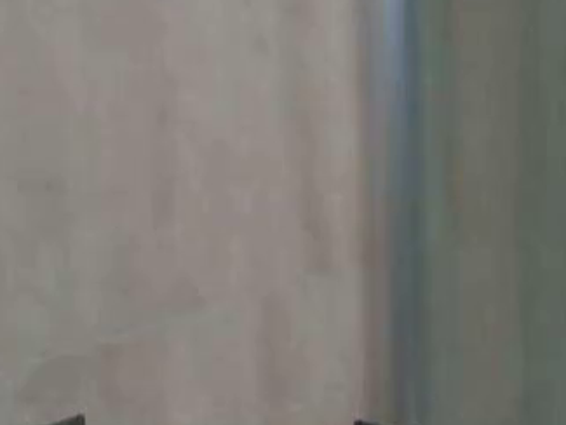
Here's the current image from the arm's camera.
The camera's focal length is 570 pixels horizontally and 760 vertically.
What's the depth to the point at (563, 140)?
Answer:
approximately 498 mm
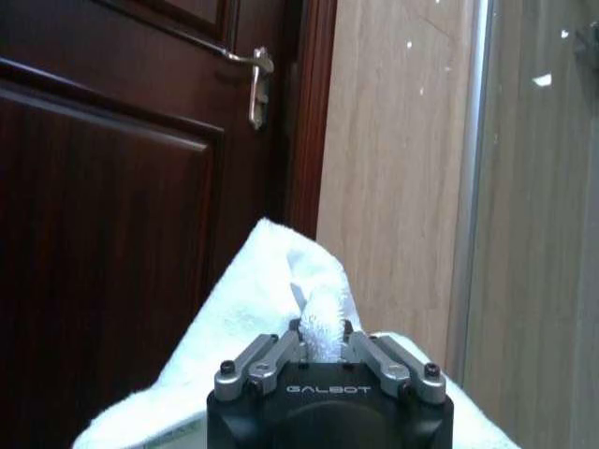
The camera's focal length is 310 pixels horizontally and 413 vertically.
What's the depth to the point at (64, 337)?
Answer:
approximately 569 mm
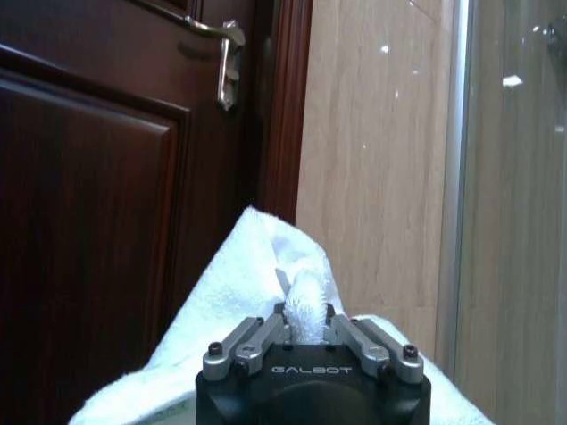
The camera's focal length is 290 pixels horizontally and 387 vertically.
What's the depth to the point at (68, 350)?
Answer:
approximately 498 mm
